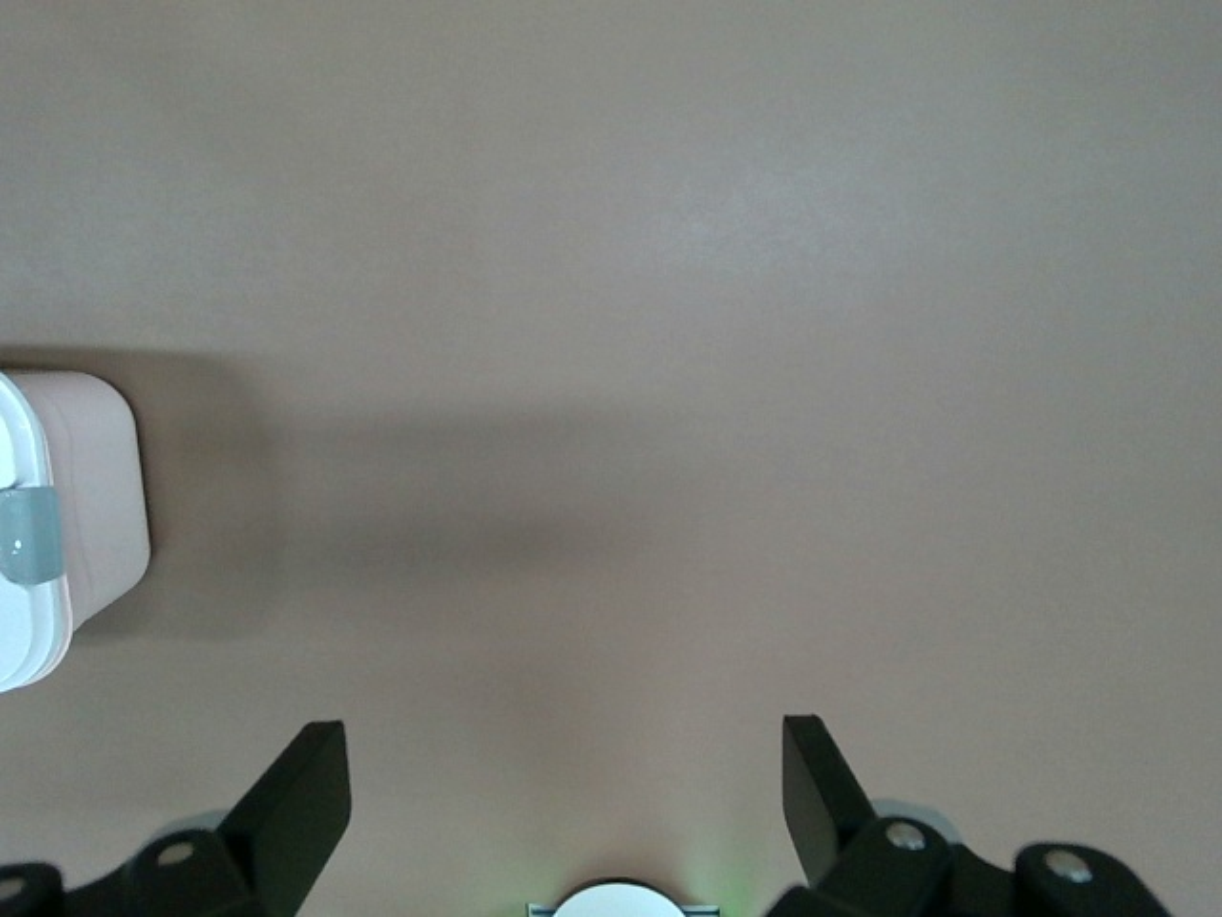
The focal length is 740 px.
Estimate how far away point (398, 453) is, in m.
0.627
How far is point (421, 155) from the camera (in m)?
0.574
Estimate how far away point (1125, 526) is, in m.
0.618
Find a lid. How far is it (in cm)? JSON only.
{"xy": [35, 631], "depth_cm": 50.2}
